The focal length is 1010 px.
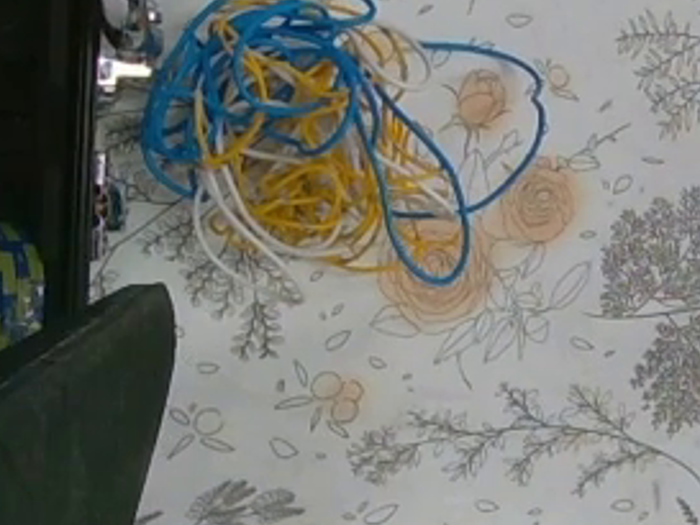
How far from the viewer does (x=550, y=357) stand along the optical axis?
13.29 inches

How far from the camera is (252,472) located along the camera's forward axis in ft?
1.03

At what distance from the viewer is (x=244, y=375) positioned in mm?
313

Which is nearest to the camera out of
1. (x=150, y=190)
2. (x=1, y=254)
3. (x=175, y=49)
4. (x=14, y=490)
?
(x=14, y=490)

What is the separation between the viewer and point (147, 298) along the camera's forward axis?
149 millimetres

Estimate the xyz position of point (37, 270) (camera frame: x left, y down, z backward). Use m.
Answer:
(0.075, 0.001, -0.256)

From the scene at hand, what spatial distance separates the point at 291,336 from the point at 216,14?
0.327ft

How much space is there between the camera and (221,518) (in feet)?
1.03

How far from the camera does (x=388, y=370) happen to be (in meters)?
0.32

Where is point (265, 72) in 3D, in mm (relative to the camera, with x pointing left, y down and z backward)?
(22, -51, -272)

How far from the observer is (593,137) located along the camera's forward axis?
338mm

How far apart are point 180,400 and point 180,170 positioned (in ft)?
0.22

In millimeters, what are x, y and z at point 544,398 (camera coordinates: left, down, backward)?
(-66, 46, -338)

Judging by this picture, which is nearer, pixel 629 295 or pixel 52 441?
pixel 52 441

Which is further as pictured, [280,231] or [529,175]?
[529,175]

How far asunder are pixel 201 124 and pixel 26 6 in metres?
0.05

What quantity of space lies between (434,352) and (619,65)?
11.8 cm

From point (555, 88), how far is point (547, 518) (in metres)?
0.15

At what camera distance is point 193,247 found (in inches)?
12.06

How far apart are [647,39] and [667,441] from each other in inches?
5.63

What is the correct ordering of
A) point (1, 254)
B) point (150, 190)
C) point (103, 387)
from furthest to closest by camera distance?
1. point (150, 190)
2. point (1, 254)
3. point (103, 387)

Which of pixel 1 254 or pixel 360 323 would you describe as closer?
pixel 1 254

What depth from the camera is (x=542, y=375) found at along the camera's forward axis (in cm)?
33.7
